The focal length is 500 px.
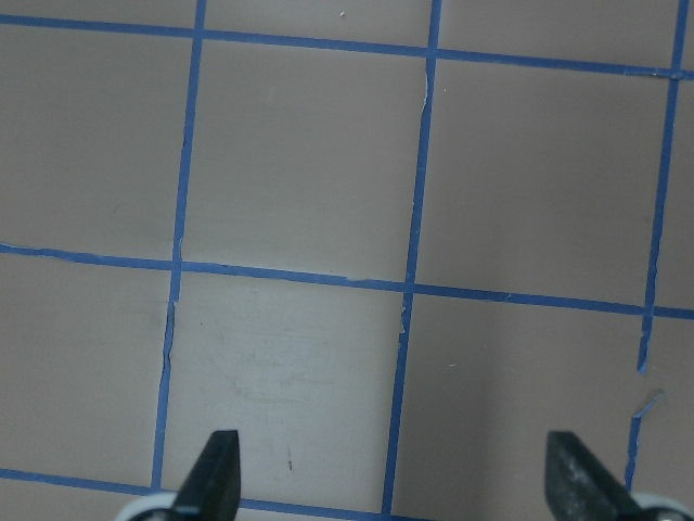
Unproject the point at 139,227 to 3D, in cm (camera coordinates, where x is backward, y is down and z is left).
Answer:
(-52.3, -3.6, 21.9)

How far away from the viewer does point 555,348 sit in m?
0.510

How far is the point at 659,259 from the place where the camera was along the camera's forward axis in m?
0.505

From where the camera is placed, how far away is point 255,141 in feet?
1.698

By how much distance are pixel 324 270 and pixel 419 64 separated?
231mm

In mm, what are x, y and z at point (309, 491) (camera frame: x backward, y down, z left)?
(-520, 236, 42)

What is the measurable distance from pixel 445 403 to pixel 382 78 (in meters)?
0.337

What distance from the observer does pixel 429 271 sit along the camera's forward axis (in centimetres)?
51.3

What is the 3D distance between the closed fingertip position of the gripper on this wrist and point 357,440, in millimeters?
379

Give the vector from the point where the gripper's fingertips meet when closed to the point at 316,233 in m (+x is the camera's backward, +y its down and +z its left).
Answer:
(-0.356, -0.087, 0.047)

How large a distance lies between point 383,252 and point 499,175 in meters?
0.141

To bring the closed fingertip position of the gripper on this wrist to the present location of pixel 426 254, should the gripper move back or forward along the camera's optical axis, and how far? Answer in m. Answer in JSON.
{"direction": "forward", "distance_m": 0.353}

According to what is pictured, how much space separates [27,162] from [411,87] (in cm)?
40.7

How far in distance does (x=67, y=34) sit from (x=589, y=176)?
1.825 feet

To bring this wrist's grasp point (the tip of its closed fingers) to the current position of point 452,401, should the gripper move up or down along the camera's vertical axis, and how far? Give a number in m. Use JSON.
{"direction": "down", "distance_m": 0.084}

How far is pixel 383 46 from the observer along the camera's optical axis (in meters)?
0.512

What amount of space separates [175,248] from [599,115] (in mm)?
452

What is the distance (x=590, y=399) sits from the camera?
1.670 feet

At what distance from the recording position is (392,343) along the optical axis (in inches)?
20.28

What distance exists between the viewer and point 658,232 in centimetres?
50.5

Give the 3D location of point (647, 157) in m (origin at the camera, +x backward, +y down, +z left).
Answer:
(-0.504, -0.105, -0.299)

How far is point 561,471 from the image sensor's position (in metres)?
0.134
